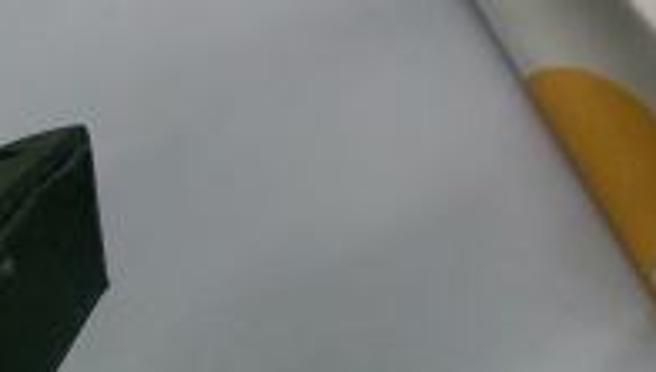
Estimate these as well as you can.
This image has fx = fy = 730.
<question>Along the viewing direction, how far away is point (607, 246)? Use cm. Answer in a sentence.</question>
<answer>In camera coordinates, point (607, 246) has a depth of 17.4 centimeters.</answer>
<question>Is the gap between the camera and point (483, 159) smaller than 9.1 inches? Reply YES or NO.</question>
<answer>YES</answer>
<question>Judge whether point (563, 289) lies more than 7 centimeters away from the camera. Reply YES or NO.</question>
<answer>YES</answer>
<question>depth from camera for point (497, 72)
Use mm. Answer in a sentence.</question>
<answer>The camera is separated from point (497, 72) by 199 millimeters.</answer>
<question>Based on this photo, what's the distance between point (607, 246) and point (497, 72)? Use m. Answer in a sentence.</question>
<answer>Point (497, 72) lies at a distance from point (607, 246) of about 0.056 meters.</answer>
